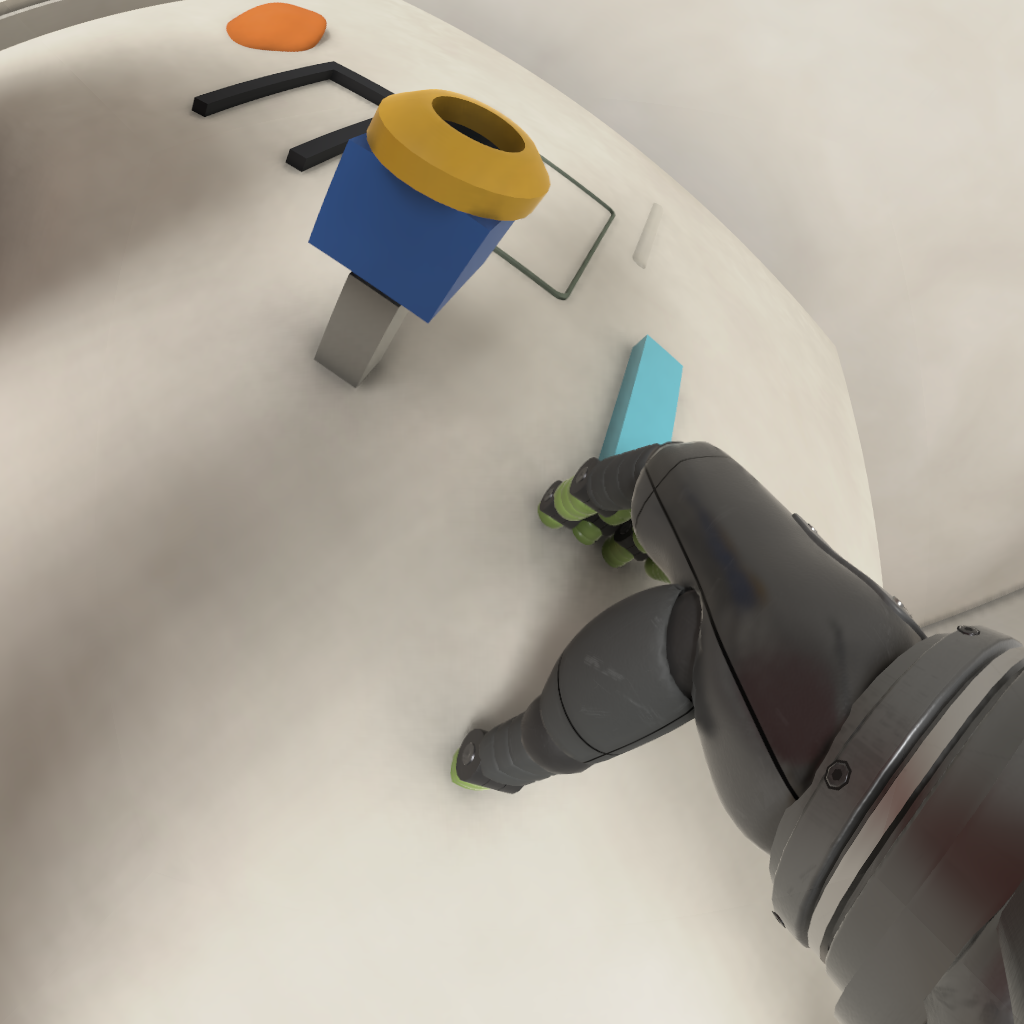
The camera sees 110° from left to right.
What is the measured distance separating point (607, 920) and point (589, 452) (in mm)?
200

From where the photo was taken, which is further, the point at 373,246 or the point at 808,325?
the point at 808,325

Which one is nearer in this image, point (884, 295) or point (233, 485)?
point (233, 485)

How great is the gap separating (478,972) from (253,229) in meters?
0.298

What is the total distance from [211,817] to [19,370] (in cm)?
15.4

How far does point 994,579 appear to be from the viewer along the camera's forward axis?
39.80 inches

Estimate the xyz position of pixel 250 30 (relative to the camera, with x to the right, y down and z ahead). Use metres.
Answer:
(-0.198, -0.364, 0.248)

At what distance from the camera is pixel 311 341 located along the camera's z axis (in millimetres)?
188

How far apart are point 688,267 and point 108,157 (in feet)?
1.470

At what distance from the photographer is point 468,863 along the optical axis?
140 millimetres

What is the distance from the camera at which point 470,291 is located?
249 millimetres

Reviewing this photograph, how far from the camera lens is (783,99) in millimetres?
537

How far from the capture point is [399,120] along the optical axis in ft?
0.331

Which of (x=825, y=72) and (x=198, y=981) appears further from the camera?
(x=825, y=72)

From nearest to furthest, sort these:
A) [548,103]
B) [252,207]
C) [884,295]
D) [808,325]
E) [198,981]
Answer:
1. [198,981]
2. [252,207]
3. [548,103]
4. [808,325]
5. [884,295]

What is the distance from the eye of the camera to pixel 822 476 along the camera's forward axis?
15.88 inches

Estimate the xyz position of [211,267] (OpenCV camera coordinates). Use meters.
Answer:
(-0.121, -0.099, 0.175)

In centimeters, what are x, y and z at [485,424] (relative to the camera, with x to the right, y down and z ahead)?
(-1.1, -3.6, 21.7)

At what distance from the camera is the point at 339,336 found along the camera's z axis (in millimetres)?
173

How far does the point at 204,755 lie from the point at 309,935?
5.9cm

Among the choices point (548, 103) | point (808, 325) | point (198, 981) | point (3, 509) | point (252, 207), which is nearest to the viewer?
point (198, 981)

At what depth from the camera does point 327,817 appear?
0.415 feet

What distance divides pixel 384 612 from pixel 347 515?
0.112 ft
